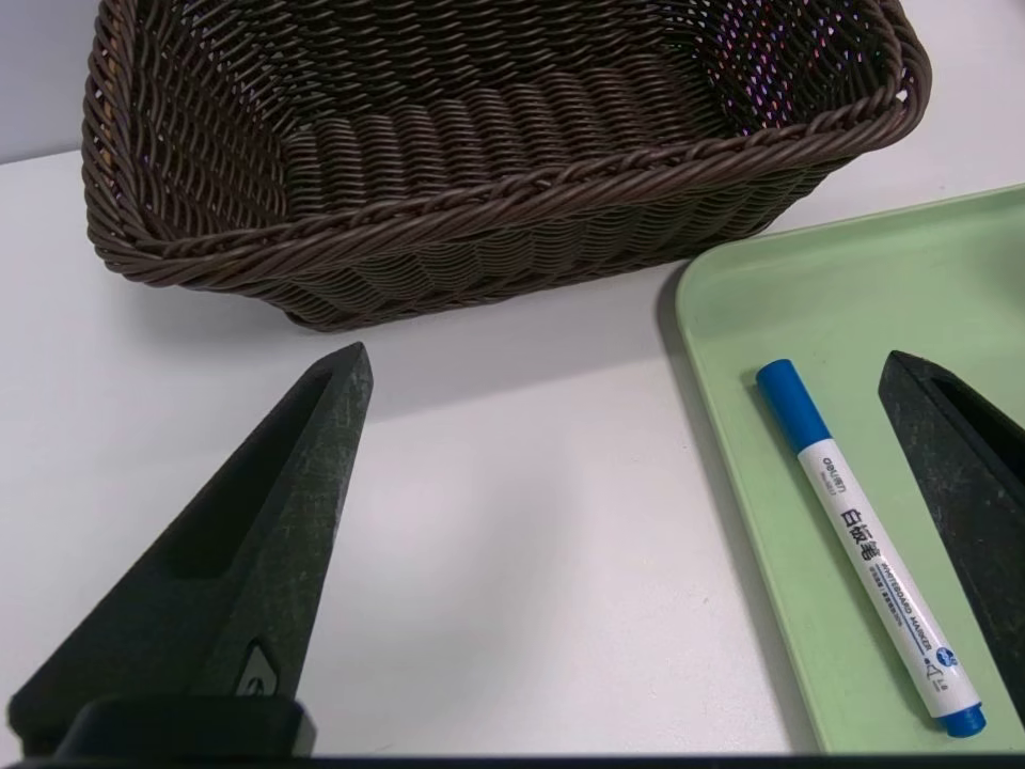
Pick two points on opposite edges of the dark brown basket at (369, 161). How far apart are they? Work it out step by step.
Real size: about 26.5 cm
Opposite edges: (83, 165), (841, 165)
Size in pixels = 841 - 83 = 758 px
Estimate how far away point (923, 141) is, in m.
0.358
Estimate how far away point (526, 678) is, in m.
0.248
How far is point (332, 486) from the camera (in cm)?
10.3
